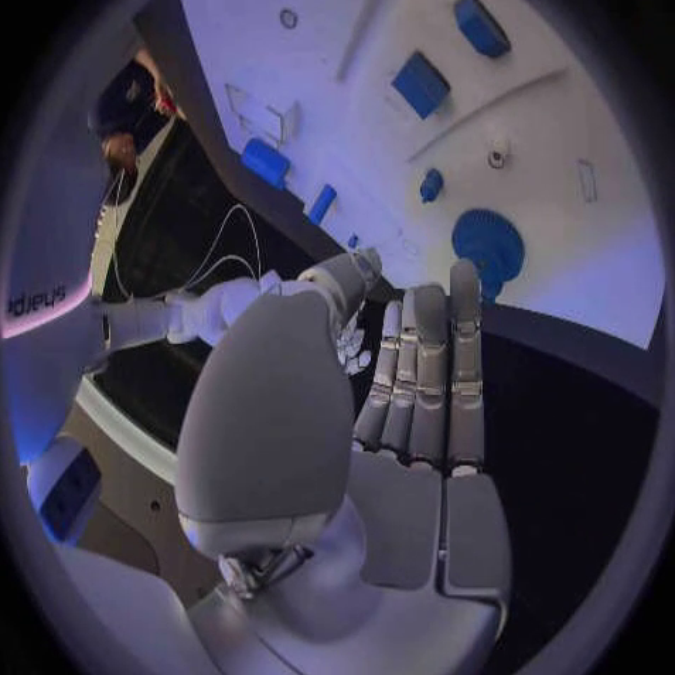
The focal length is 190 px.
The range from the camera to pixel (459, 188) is 105 mm.
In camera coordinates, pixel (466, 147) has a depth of 77 mm.
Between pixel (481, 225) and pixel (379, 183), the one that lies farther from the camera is pixel (379, 183).
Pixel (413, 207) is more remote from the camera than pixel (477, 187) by 60 mm.
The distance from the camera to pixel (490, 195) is 90 mm.
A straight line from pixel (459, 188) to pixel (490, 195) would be 23 mm long.
